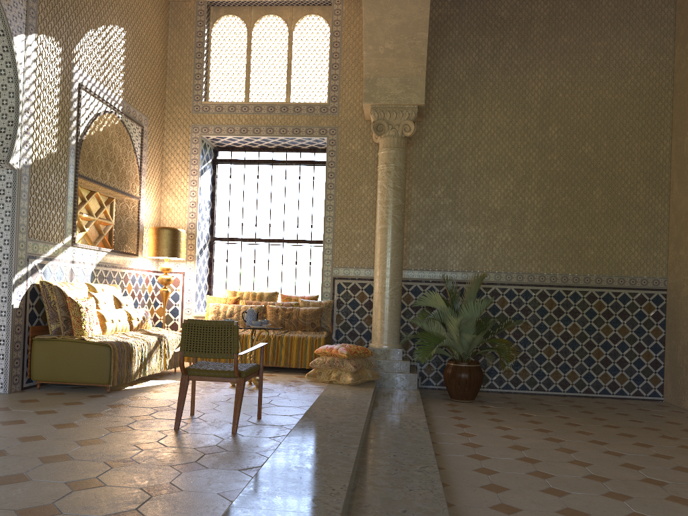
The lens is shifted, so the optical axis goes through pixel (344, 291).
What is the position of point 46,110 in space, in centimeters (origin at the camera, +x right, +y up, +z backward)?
(-444, 270, -888)

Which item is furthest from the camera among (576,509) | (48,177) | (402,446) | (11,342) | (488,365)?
(488,365)

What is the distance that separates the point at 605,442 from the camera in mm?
8292

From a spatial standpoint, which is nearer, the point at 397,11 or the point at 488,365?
the point at 397,11

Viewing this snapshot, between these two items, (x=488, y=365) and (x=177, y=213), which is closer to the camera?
(x=488, y=365)

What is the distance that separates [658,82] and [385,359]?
8028mm

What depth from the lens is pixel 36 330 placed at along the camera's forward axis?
8.71 m

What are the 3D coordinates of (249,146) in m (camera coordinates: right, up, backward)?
(-2.21, 3.40, -13.92)

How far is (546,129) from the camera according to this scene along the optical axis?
41.0 feet

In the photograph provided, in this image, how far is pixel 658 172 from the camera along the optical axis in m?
12.3

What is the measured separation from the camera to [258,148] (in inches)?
552

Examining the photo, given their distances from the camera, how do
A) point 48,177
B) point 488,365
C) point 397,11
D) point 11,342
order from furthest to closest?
point 488,365
point 397,11
point 48,177
point 11,342

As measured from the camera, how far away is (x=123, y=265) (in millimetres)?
11553

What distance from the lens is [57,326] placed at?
8.81 metres

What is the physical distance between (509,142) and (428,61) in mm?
2468

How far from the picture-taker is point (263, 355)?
284 inches

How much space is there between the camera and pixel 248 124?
42.9 ft

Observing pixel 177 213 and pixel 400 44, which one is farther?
pixel 177 213

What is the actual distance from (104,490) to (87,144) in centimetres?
731

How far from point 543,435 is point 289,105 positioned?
8.57 meters

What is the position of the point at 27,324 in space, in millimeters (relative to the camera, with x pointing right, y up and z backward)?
(-4577, -476, -8596)

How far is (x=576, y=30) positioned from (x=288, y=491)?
1181cm

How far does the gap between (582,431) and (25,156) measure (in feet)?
29.7
